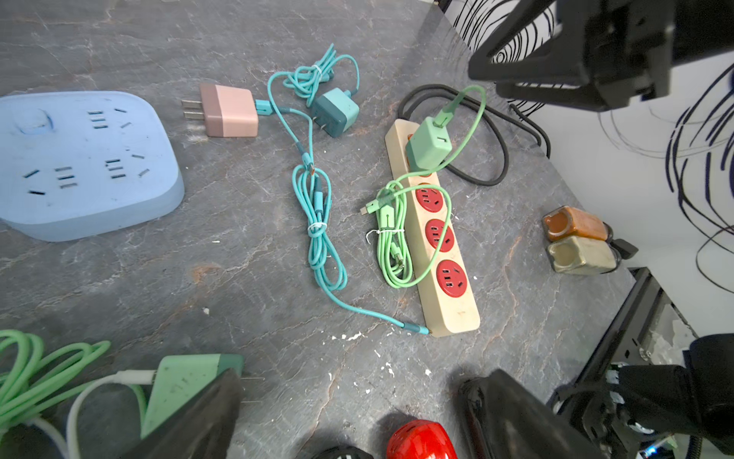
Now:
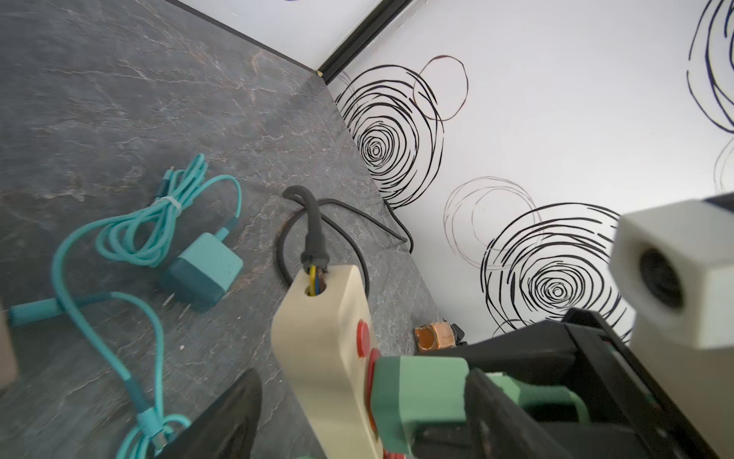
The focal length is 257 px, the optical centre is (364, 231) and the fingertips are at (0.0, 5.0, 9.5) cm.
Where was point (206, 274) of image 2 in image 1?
[339, 109]
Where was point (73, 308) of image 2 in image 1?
[277, 110]
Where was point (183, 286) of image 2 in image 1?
[325, 112]
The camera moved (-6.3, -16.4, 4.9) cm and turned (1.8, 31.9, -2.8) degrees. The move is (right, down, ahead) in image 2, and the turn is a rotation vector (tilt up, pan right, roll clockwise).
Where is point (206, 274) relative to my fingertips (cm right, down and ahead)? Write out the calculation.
Same point in image 1: (339, 109)
Lens distortion: small
Corrected for the turn = (339, 109) rotated by (-1.8, -31.9, 2.8) degrees = (177, 86)
Parallax in y = 86 - 274 = -188 px
Pixels from centre = 86 - 231 = -145 px
Depth = (focal length × move down - pixels from centre × move ahead) / parallax = (257 × (-16.4) - (-145) × 4.9) / (-188) = (-4214.8 - (-710.5)) / (-188) = -3504.3 / (-188) = 18.6 cm
Right of the camera ≈ -11.5 cm
Down from the camera ≈ 2.9 cm
From the fingertips = (right, down, depth) - fingertips = (-11.5, 2.9, 18.6) - (0.0, 5.0, 9.5) = (-11.5, -2.1, 9.1) cm
If I closed now, would that point be between the fingertips? no
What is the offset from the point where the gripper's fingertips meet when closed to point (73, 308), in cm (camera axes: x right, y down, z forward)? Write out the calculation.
Same point in image 1: (277, 110)
Lens distortion: small
Corrected for the turn = (277, 110) rotated by (-1.8, -31.9, 2.8) degrees = (67, 55)
Parallax in y = 55 - 308 = -253 px
Pixels from centre = 55 - 231 = -176 px
Depth = (focal length × move down - pixels from centre × move ahead) / parallax = (257 × (-16.4) - (-176) × 4.9) / (-253) = (-4214.8 - (-862.4)) / (-253) = -3352.4 / (-253) = 13.3 cm
Right of the camera ≈ -15.1 cm
Down from the camera ≈ 3.7 cm
From the fingertips = (right, down, depth) - fingertips = (-15.1, 3.7, 13.3) - (0.0, 5.0, 9.5) = (-15.1, -1.3, 3.8) cm
If I closed now, would that point be between the fingertips? no
